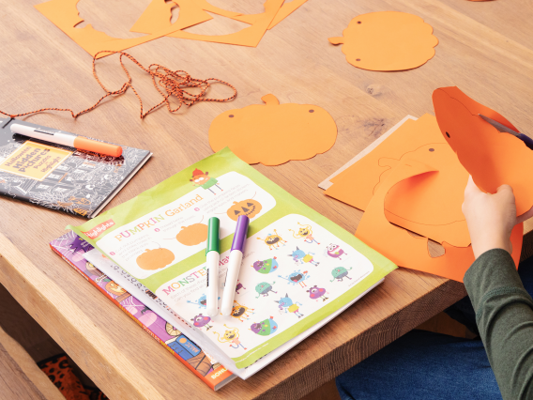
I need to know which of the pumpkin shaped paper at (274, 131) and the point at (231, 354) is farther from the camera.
The pumpkin shaped paper at (274, 131) sits farther back.
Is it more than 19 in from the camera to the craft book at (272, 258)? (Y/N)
Y
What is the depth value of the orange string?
40.6 in.
